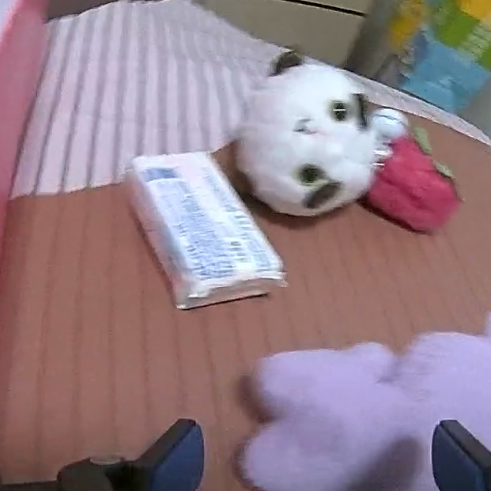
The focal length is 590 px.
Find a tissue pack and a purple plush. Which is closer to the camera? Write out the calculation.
Tissue pack: at (205, 230), depth ≈ 23.1 cm
Purple plush: at (402, 409), depth ≈ 17.5 cm
Depths: 17.5 < 23.1
Closer: purple plush
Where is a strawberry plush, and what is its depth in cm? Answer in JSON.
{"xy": [410, 184], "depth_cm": 30.3}
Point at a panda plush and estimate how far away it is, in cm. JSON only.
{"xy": [312, 141], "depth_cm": 25.2}
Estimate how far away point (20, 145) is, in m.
0.249
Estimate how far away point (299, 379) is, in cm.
18.6
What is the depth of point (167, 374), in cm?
20.4
